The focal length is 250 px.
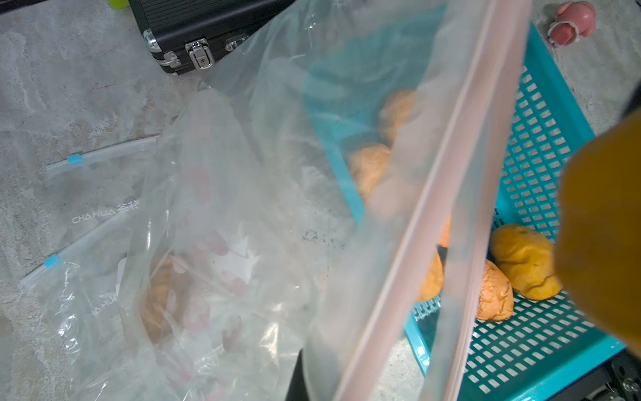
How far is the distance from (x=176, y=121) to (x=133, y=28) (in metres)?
0.143

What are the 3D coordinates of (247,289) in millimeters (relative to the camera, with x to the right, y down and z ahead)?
(-89, 103, 304)

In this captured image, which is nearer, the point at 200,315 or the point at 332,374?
the point at 332,374

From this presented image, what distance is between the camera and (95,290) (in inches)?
11.73

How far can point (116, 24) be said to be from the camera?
356 millimetres

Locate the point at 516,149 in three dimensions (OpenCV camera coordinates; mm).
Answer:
(251, -61, 334)

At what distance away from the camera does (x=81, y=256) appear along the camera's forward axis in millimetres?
303

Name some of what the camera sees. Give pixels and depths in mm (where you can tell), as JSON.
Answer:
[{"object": "clear zipper bag", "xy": [230, 216]}, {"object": "held potato", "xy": [623, 235]}, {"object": "small pink toy", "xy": [572, 21], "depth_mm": 393}]

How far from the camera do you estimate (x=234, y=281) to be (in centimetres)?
30.4

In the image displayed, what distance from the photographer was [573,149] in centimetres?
28.0

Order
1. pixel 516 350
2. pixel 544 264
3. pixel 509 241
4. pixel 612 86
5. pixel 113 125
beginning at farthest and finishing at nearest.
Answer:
pixel 612 86
pixel 113 125
pixel 509 241
pixel 544 264
pixel 516 350

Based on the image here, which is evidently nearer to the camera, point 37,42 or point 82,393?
point 82,393

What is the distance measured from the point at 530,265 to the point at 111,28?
0.606m

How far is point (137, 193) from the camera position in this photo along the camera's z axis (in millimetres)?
321

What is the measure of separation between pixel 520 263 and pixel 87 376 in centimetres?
52.1

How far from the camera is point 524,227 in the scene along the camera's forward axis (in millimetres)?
316

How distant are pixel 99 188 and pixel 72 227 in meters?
0.055

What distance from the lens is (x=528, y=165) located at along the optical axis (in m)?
0.327
